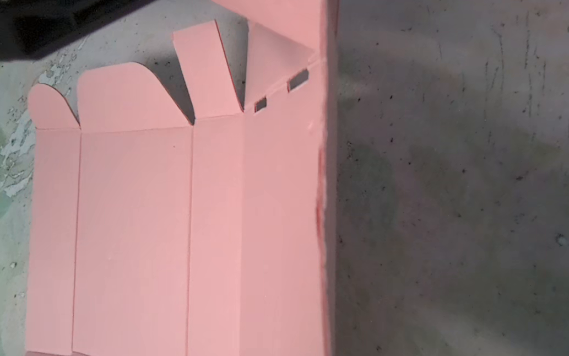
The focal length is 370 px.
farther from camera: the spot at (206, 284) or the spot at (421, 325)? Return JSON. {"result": "spot at (206, 284)"}
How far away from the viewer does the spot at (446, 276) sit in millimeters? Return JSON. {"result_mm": 163}
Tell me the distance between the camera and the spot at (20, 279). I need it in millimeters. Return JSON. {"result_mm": 317}
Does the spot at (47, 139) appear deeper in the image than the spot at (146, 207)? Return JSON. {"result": true}
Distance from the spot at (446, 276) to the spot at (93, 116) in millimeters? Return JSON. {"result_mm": 235}
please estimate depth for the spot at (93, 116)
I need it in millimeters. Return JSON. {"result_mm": 262}
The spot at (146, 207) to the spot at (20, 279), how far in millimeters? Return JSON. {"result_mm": 155}
